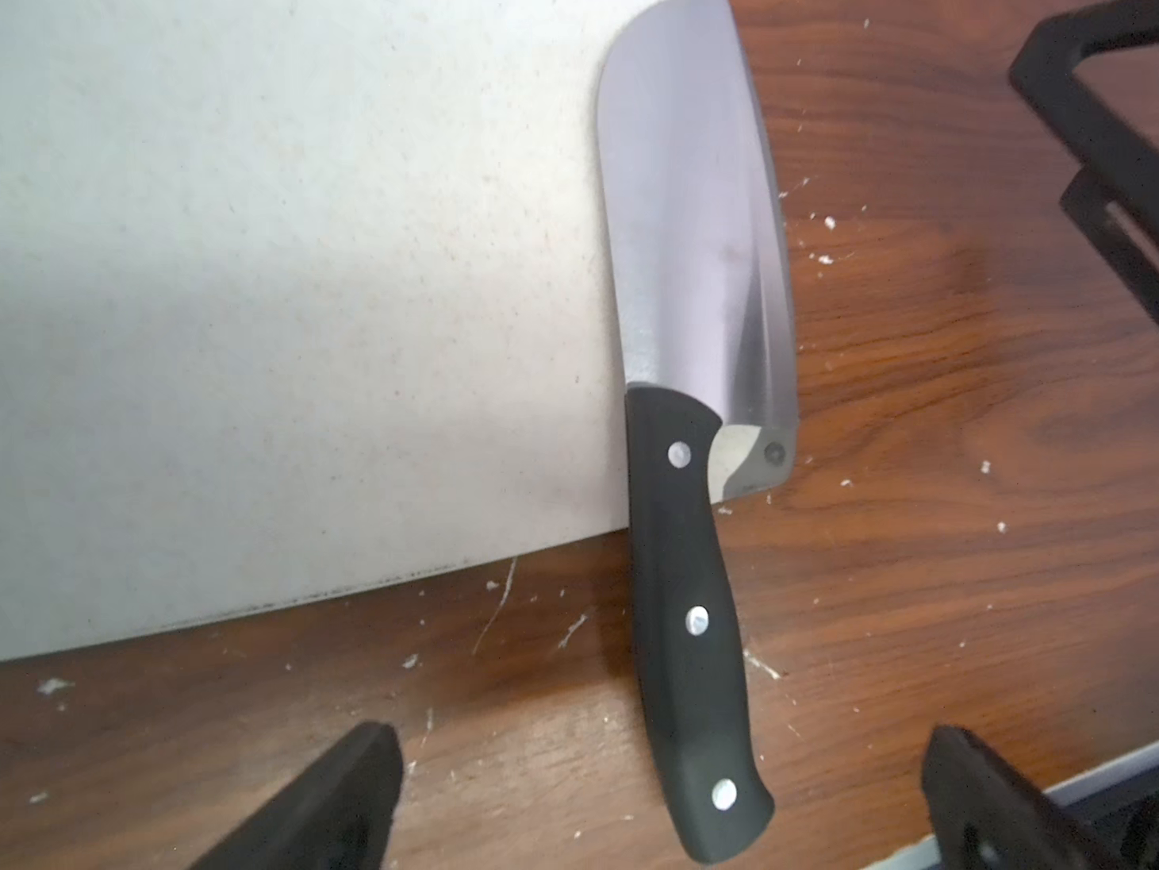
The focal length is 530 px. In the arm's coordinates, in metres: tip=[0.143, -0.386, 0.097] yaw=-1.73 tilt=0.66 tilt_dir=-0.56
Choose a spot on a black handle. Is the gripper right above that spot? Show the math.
Black handle: pixel (688, 646)
Spot straight below the gripper: (585, 626)
Gap right in the picture ≈ 0.027 m
Gap up in the picture ≈ -0.002 m
Picture right, in the arm's axes = (cos(yaw), sin(yaw)) = (cos(-1.73), sin(-1.73)) = (-0.159, -0.987)
Picture up, in the arm's axes = (-sin(yaw), cos(yaw)) = (0.987, -0.159)
Move = gap right * picture right + gap up * picture up = 0.027 * (-0.159, -0.987) + (-0.002) * (0.987, -0.159) = (-0.006, -0.026) m
Target = tip + move = (0.143, -0.386) + (-0.006, -0.026) = (0.137, -0.412) m
Distance to move = sqrt((-0.006)^2 + (-0.026)^2) = 0.027 m
Lined up (within 0.02 m)? 0.027 >= 0.02, so no
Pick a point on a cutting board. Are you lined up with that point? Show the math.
Cutting board: pixel (259, 368)
Spot straight below the gripper: (585, 626)
Gap right in the picture ≈ -0.096 m
Gap up in the picture ≈ 0.074 m
Picture right, in the arm's axes = (cos(yaw), sin(yaw)) = (cos(-1.73), sin(-1.73)) = (-0.159, -0.987)
Picture up, in the arm's axes = (-sin(yaw), cos(yaw)) = (0.987, -0.159)
Move = gap right * picture right + gap up * picture up = -0.096 * (-0.159, -0.987) + 0.074 * (0.987, -0.159) = (0.088, 0.083) m
Target = tip + move = (0.143, -0.386) + (0.088, 0.083) = (0.231, -0.303) m
Distance to move = sqrt(0.088^2 + 0.083^2) = 0.121 m
Lined up (within 0.02 m)? 0.121 >= 0.02, so no
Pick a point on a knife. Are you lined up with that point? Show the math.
Knife: pixel (688, 177)
Spot straight below the gripper: (585, 626)
Gap right in the picture ≈ 0.034 m
Gap up in the picture ≈ 0.147 m
Picture right, in the arm's axes = (cos(yaw), sin(yaw)) = (cos(-1.73), sin(-1.73)) = (-0.159, -0.987)
Picture up, in the arm's axes = (-sin(yaw), cos(yaw)) = (0.987, -0.159)
Move = gap right * picture right + gap up * picture up = 0.034 * (-0.159, -0.987) + 0.147 * (0.987, -0.159) = (0.140, -0.057) m
Target = tip + move = (0.143, -0.386) + (0.140, -0.057) = (0.283, -0.443) m
Distance to move = sqrt(0.140^2 + (-0.057)^2) = 0.151 m
Lined up (within 0.02 m)? 0.151 >= 0.02, so no
